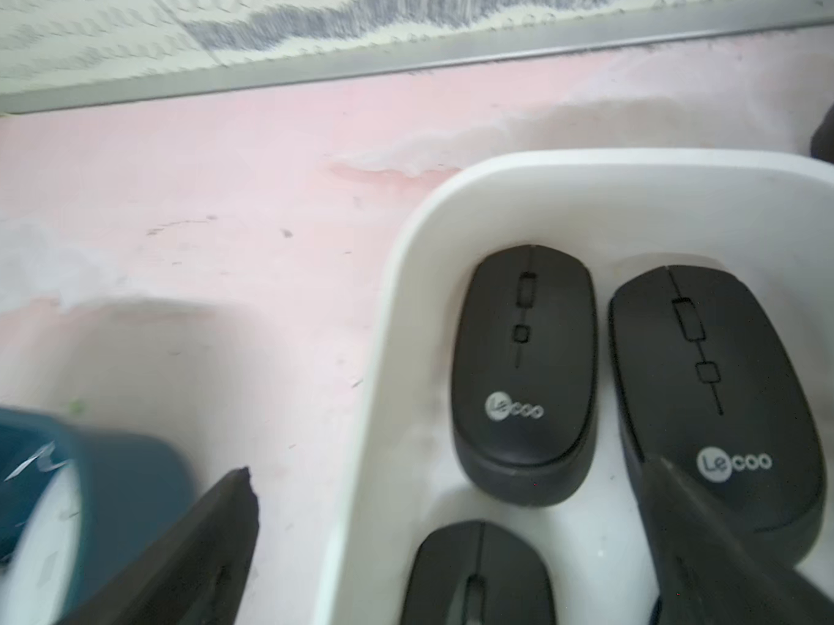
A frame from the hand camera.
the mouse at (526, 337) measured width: 0.05 m
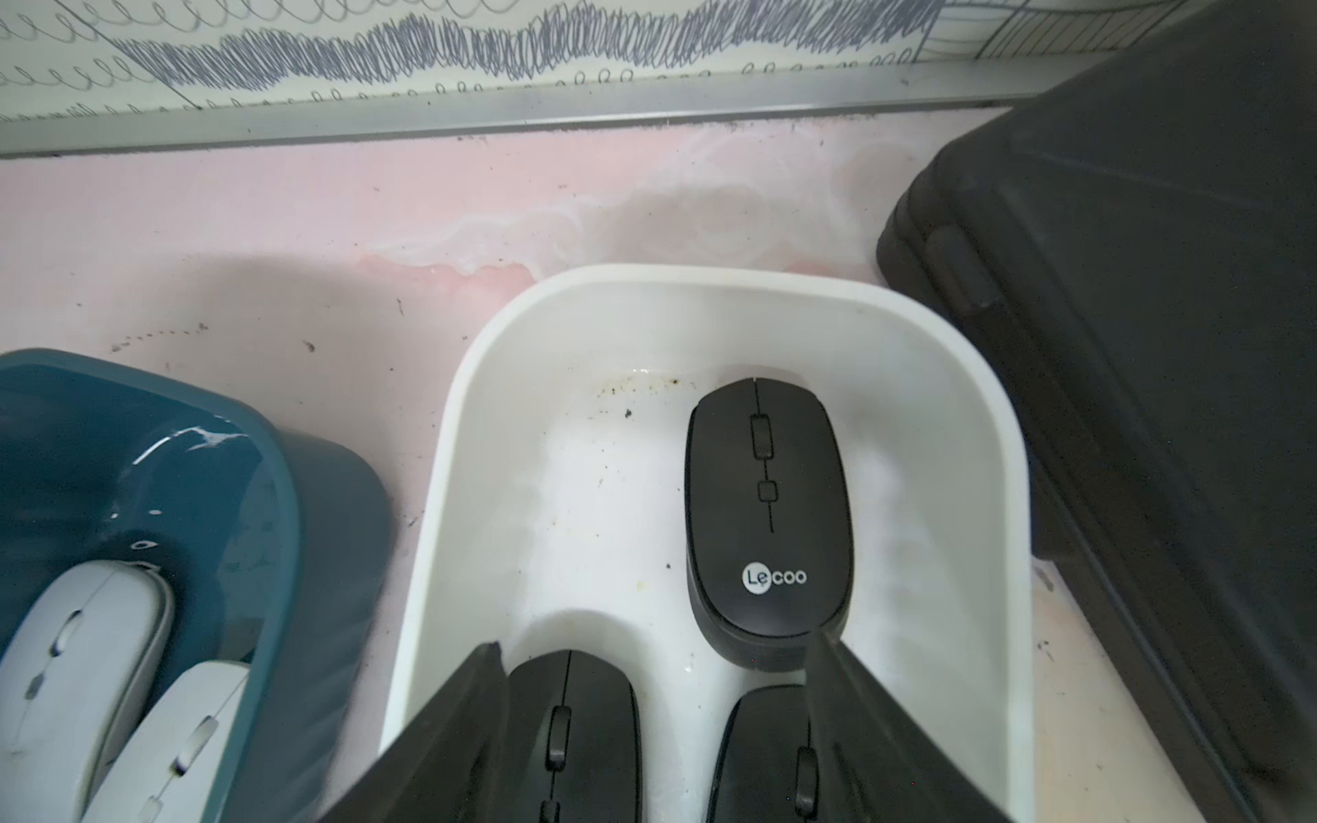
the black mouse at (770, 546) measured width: 0.06 m
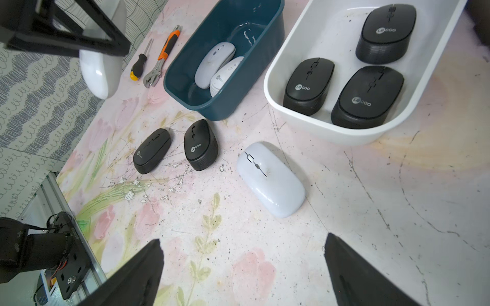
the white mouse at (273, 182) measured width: 0.05 m
